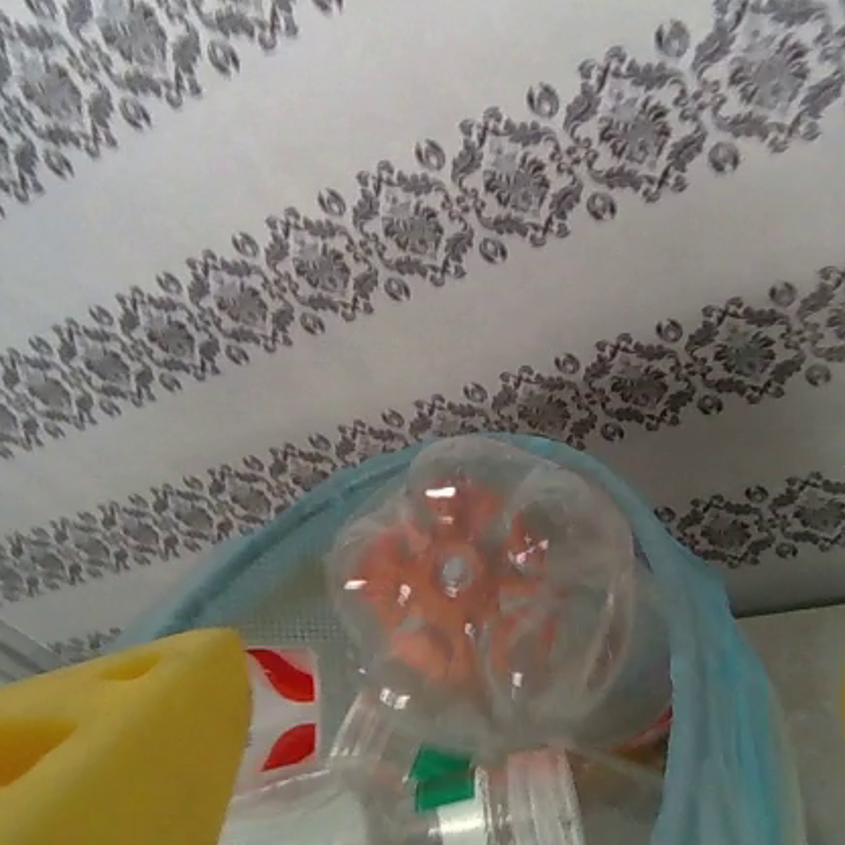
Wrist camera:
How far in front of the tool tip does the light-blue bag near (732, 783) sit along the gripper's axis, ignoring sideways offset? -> 0.065 metres.
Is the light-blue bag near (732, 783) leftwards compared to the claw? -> Nope.
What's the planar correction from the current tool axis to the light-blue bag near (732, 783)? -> 0.048 metres right and 0.108 metres down.
